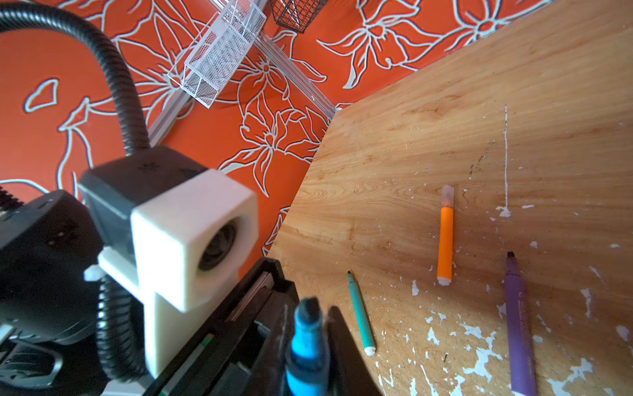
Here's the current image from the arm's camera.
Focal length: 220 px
Swinging the camera to the left, is the cap located at x=447, y=195 lost from view later or earlier than the middle of the current shot?
earlier
To spot the cap located at x=447, y=195 near the end of an edge-to-edge sweep of the photo, should the sweep begin at the right or left edge?
left
